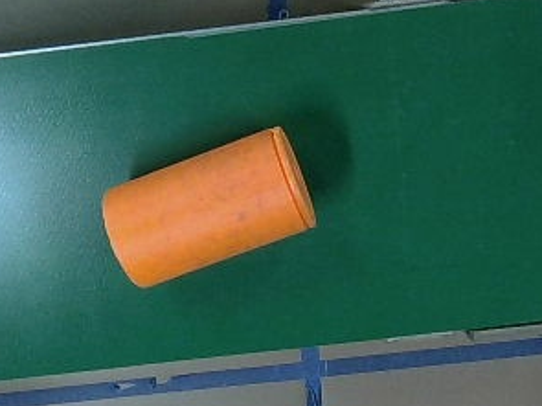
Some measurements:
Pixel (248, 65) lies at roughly 0.372 metres from the camera.
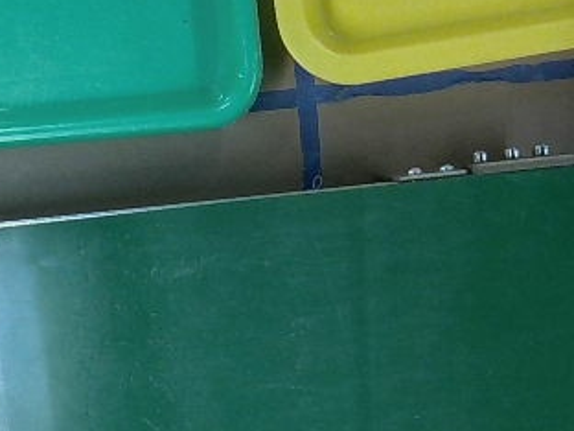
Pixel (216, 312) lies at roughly 0.405 metres from the camera.
